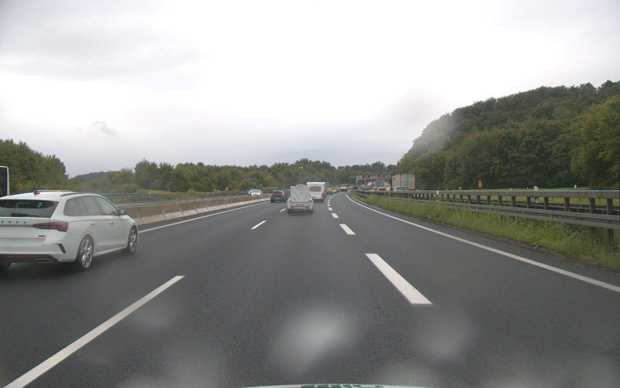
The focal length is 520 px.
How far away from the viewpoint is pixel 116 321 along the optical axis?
6157 mm

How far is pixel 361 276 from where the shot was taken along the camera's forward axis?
9628 mm

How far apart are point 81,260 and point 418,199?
26.5m

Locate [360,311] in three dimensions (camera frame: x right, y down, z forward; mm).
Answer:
(586, 1489, 6773)

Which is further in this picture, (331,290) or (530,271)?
(530,271)

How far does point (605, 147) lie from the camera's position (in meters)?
53.5

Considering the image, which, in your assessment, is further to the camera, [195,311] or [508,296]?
[508,296]

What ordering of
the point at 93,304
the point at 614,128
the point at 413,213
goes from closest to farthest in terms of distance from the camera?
the point at 93,304
the point at 413,213
the point at 614,128

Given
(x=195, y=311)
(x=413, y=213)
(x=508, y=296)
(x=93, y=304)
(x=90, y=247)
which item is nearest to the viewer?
(x=195, y=311)

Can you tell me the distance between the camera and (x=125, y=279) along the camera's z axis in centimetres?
915

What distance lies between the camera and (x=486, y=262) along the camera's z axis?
37.2ft

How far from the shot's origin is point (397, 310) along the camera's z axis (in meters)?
6.79

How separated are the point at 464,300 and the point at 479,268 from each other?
11.3 ft

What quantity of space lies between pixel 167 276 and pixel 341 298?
3.58m

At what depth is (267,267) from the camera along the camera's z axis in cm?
1047

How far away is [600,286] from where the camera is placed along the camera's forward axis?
878cm

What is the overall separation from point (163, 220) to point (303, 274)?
17.2 metres

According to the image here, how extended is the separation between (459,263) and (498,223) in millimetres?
8126

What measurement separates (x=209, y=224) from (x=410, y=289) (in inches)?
653

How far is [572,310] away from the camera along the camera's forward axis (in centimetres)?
690

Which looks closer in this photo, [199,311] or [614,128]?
[199,311]

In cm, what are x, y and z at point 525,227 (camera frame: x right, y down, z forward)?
(664, 111, 1642)

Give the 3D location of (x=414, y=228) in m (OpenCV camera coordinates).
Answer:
(4.29, 1.54, 22.42)
